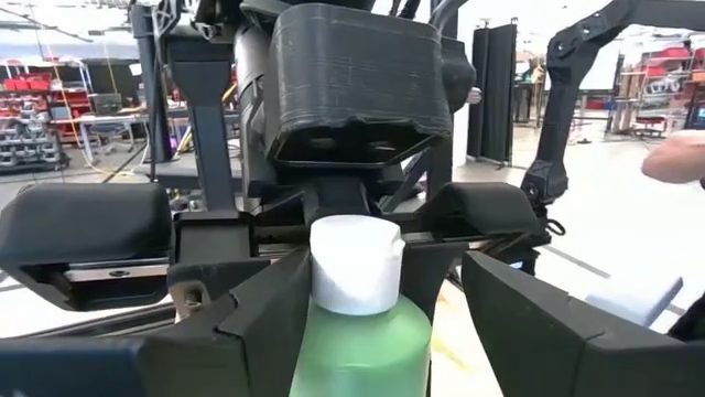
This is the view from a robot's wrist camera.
The picture puts the point at (289,108) at a depth of 0.3 feet.
From where the picture was taken, the point at (641,90) is about 16.1 feet away.
In camera coordinates, the point at (57,36) has a depth of 14.6 feet.
Compared with the point at (347,42), the point at (666,113) is farther from the lens by 15.3 feet.
